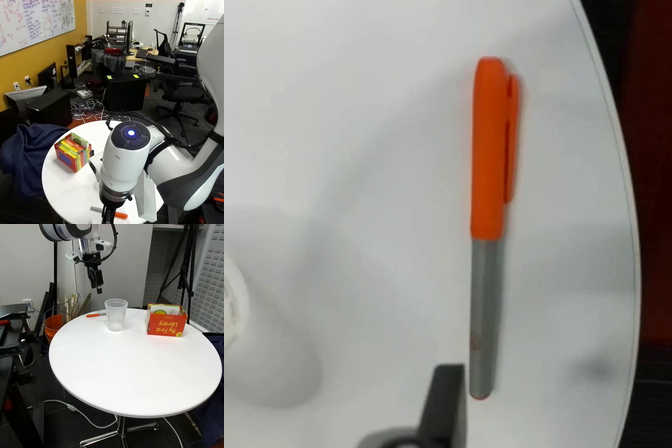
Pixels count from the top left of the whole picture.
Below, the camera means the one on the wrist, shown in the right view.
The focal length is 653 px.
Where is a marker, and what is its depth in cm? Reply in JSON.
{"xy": [489, 196], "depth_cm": 24.3}
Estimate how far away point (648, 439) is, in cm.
122.1
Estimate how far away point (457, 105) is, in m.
0.238
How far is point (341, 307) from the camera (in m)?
0.276
